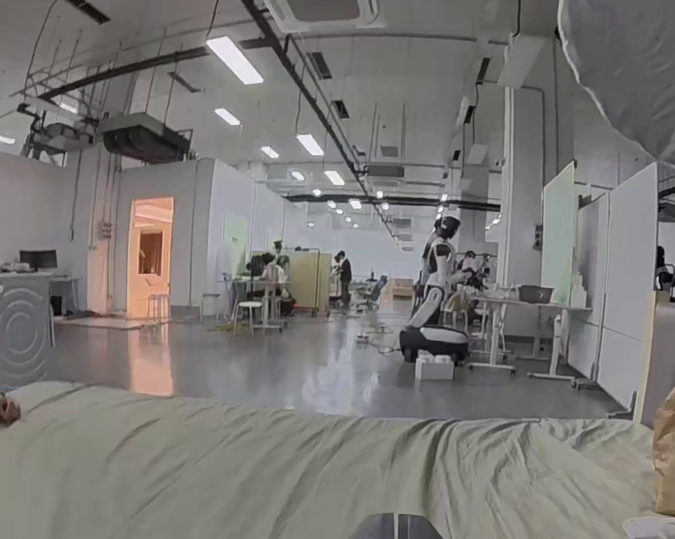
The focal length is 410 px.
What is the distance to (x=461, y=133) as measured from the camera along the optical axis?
7.178m

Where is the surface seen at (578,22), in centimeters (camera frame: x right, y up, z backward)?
(62.5, 73.4, -88.5)

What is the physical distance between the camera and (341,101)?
296.44 inches

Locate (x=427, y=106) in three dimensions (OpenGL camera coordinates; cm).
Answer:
(156.3, 308.6, -714.0)

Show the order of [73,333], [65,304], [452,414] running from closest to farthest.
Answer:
[452,414], [73,333], [65,304]

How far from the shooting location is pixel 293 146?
308.61 inches

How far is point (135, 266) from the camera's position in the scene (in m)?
7.145

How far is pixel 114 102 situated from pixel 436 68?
5.699 metres

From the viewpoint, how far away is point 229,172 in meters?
7.526

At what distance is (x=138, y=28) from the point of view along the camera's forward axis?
4.988m

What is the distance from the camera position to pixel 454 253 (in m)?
4.126

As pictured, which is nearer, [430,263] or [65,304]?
[430,263]

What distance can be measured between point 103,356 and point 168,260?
3.373 m

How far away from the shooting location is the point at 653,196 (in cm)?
211.3

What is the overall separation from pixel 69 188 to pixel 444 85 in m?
6.931

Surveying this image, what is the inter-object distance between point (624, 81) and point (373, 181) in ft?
22.715

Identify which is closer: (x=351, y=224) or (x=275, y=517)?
(x=275, y=517)

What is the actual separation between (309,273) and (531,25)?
5.205 m

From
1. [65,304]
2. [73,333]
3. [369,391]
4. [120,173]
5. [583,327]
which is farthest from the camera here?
[120,173]

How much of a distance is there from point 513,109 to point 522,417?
4.959 meters

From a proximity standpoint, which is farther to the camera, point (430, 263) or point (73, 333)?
point (73, 333)

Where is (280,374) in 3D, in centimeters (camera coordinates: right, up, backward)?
(-54.4, -95.1, -366.3)

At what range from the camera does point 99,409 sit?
0.934 m
